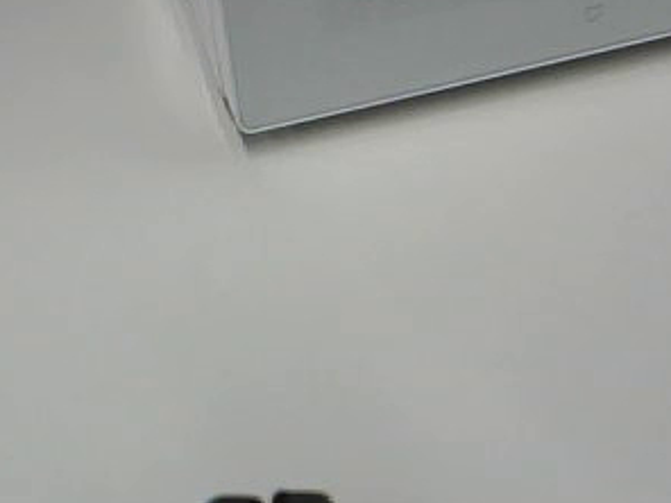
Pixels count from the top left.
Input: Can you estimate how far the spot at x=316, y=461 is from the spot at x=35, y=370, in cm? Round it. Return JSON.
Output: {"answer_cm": 13}
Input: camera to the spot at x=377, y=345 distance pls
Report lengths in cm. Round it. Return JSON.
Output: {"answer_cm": 46}
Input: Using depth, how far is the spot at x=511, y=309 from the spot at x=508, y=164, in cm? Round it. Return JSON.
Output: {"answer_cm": 9}
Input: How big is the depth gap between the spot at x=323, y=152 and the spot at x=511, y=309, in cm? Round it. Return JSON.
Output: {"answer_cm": 8}
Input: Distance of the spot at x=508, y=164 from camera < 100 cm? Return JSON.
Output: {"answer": true}
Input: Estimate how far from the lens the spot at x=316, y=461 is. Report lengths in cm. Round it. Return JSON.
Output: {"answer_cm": 43}
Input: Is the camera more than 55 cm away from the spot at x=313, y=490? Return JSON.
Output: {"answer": false}
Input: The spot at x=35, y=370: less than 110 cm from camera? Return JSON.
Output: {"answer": true}
